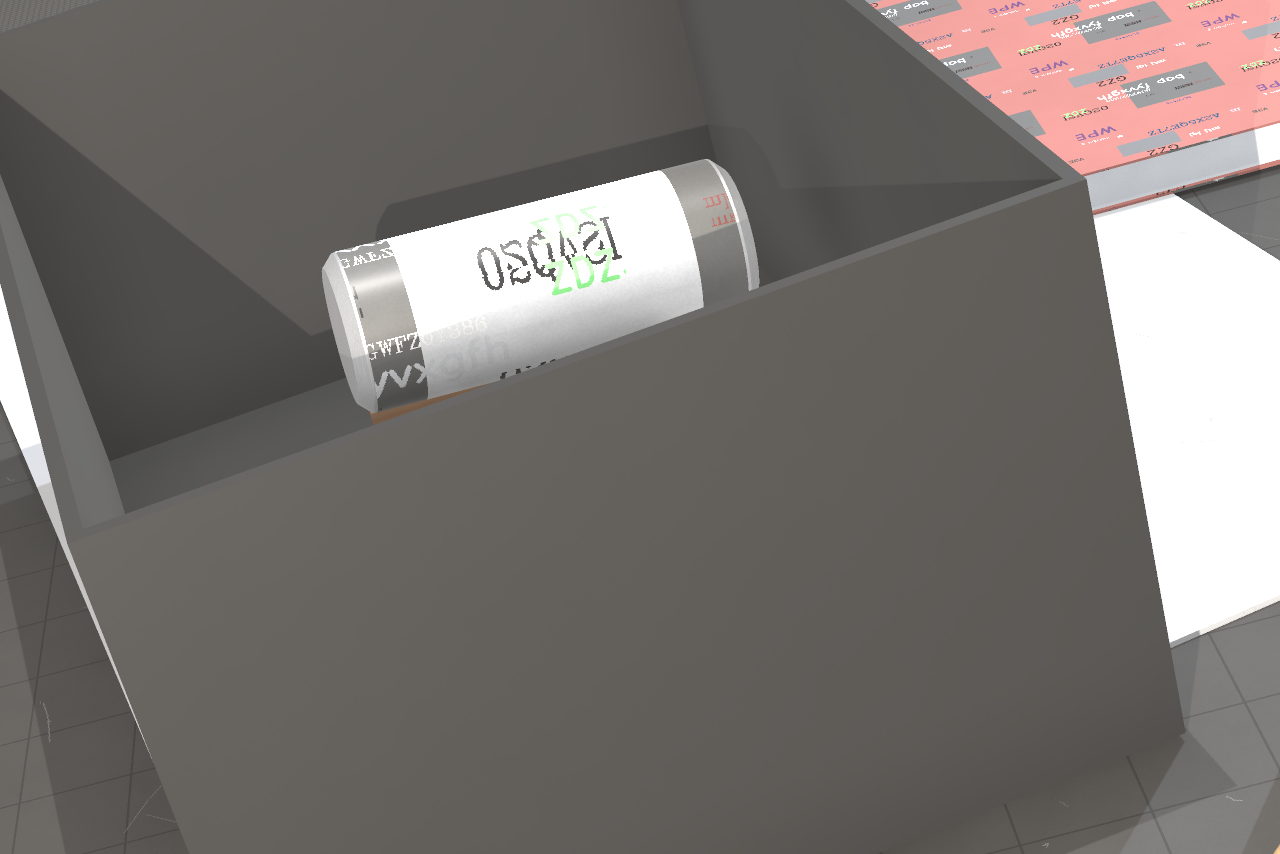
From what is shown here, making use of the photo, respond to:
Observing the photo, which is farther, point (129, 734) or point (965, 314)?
point (129, 734)

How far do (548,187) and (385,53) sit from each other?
0.272 feet

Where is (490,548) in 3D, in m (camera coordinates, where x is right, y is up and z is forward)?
(-0.036, -0.030, 0.707)

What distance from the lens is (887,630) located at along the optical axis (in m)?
0.750

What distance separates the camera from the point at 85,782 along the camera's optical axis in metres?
0.905

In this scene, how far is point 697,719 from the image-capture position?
0.745m

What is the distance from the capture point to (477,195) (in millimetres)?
1078

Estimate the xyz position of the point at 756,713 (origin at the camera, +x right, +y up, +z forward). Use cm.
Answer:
(3.0, -7.4, 74.9)

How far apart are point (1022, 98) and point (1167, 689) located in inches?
15.69

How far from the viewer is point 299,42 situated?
103.4 centimetres

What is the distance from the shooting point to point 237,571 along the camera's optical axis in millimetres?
689

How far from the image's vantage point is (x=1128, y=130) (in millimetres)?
1084

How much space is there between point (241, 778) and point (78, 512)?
0.260 ft

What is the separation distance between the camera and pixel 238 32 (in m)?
1.026

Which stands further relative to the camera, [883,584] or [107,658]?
[107,658]

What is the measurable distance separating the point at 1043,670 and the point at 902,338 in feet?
0.363

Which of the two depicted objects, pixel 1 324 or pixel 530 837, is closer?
pixel 530 837

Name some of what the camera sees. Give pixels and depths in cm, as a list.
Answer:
- can (534, 282): 91.5 cm
